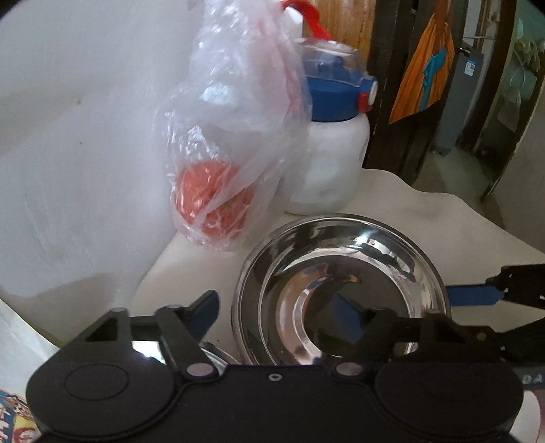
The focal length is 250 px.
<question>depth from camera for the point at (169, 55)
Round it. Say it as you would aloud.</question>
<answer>fifteen centimetres</answer>
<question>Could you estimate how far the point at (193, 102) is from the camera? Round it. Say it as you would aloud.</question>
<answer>thirteen centimetres</answer>
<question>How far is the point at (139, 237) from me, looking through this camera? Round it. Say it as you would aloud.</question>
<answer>nineteen centimetres</answer>
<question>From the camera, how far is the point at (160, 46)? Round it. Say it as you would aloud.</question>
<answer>fourteen centimetres</answer>
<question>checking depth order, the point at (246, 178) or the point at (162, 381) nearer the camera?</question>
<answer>the point at (162, 381)</answer>
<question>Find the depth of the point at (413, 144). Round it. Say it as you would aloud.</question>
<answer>eighty-three centimetres</answer>
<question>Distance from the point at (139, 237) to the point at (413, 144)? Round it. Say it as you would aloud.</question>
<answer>ninety-seven centimetres</answer>
